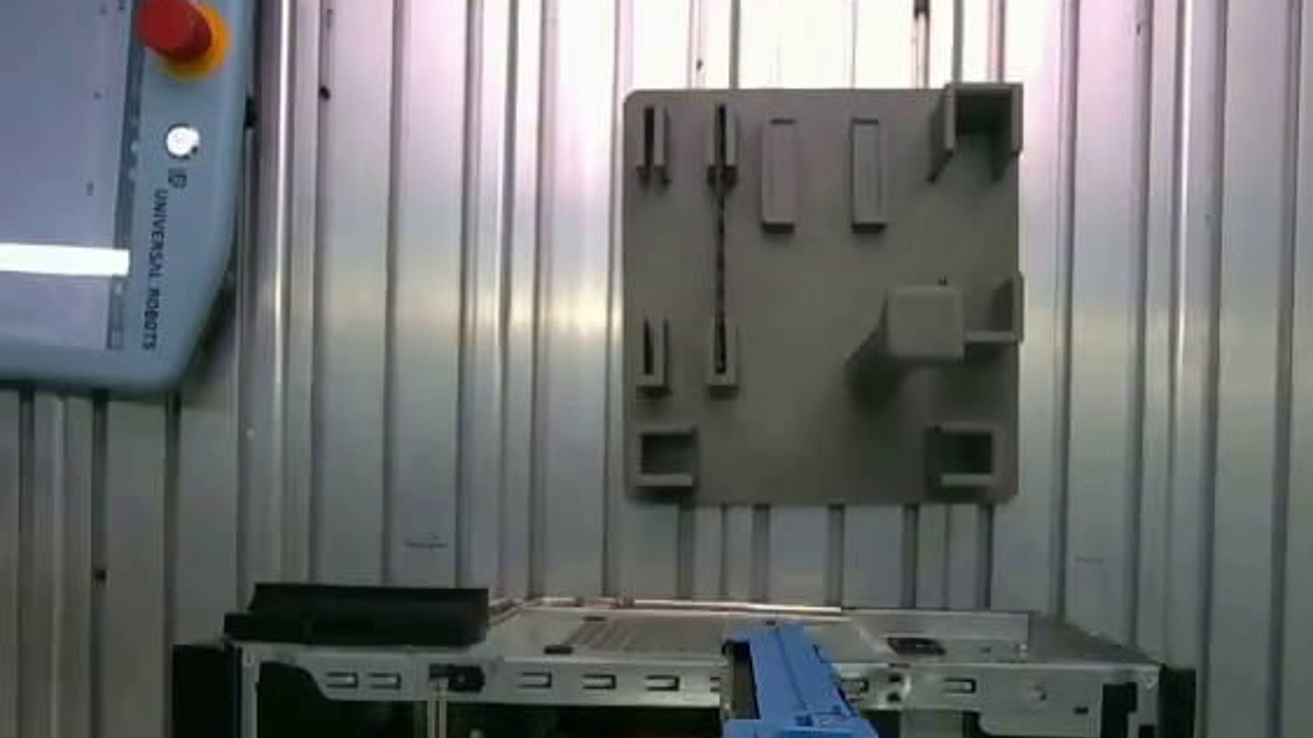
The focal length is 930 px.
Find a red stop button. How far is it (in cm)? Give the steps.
Position in the image: (174, 26)
Endpoints: (161, 55), (189, 1)
Size in pixels = √((189 - 161)² + (55 - 1)²) = 61 px
Real size ≈ 2.9 cm
Depth = focal length × real size / size in pixels = 930 × 2.9 / 61 = 44.2 cm
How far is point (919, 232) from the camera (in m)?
0.48
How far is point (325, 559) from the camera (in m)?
0.50
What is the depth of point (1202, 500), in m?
0.49
